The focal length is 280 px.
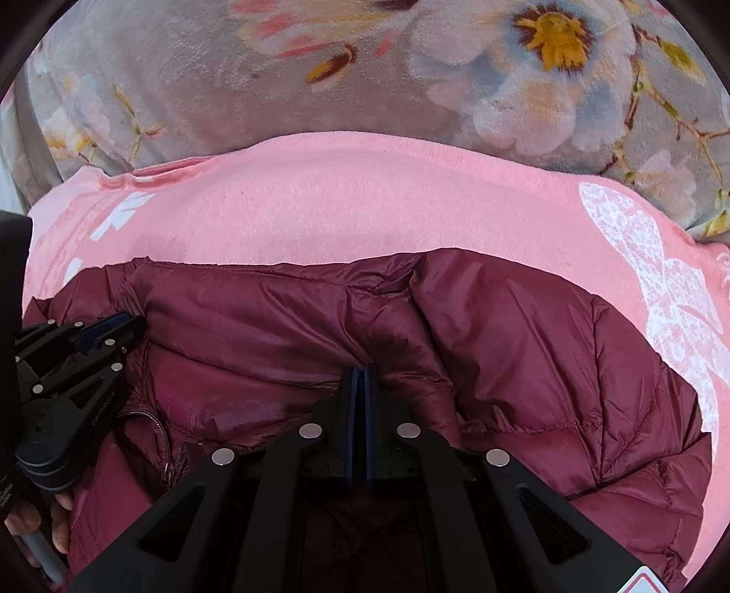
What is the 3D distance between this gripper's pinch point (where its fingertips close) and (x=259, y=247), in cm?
10.6

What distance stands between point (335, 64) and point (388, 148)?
3.70 inches

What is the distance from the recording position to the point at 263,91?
0.658 feet

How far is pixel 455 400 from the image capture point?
98 millimetres

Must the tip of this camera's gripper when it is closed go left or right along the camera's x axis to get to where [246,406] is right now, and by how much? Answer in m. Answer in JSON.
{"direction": "left", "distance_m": 0.054}

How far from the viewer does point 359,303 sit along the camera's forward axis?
0.117 m

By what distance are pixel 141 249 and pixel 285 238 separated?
163 millimetres

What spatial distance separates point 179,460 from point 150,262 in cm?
15.0

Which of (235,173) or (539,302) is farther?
(235,173)

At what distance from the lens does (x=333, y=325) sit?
11.7 cm

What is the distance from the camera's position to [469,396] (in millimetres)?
93

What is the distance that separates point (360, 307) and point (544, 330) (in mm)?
74

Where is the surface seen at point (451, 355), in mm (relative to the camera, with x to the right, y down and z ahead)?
(31, 18, 98)

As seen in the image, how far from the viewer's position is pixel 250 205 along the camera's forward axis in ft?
0.613

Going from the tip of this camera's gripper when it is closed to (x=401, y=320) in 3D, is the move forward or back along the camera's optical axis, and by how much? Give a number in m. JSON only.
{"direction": "back", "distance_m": 0.020}

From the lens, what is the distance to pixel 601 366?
8.4 centimetres

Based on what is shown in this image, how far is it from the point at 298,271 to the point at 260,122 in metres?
0.224

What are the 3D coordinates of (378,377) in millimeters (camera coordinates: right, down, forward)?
(5, 28, 109)

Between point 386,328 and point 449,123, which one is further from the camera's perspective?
point 449,123

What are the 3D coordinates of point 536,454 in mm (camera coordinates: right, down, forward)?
(57, 49, 73)

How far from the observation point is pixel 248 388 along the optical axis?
11.5 cm

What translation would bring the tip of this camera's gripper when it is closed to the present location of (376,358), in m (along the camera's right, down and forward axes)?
(0.003, -0.015, -0.016)

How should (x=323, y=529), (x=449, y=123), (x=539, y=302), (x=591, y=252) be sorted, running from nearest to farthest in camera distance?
(x=323, y=529)
(x=539, y=302)
(x=591, y=252)
(x=449, y=123)

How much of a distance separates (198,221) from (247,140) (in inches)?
5.50

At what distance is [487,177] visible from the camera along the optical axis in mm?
204

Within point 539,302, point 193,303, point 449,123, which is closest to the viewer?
point 539,302
